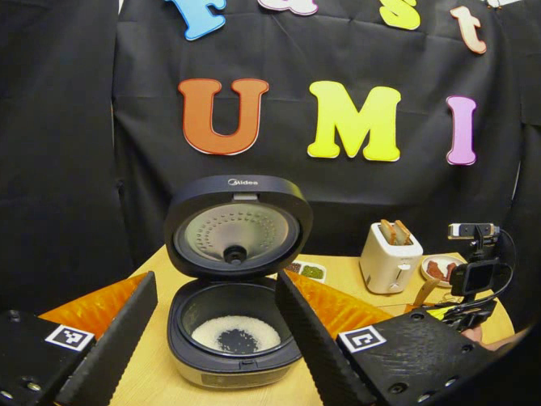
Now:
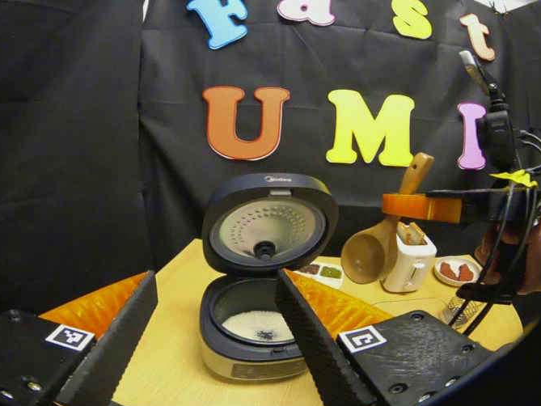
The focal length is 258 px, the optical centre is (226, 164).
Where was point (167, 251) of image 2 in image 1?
[145, 251]
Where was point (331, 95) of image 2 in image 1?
[313, 87]
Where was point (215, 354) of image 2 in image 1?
[182, 364]
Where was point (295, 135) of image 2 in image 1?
[275, 129]
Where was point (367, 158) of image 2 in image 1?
[351, 153]
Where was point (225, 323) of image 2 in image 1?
[193, 331]
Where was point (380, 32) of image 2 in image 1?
[365, 22]
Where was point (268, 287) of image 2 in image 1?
[243, 291]
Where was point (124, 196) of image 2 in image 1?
[101, 194]
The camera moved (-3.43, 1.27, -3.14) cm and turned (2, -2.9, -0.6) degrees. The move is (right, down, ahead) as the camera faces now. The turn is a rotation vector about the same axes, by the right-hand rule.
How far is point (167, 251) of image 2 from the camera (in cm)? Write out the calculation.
Match in image 1: (145, 251)
Lens distortion: too large to triangulate
Estimated depth ~ 105.2 cm
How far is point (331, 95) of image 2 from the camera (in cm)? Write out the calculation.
Match in image 1: (313, 87)
Lens distortion: too large to triangulate
Estimated depth ~ 81.4 cm
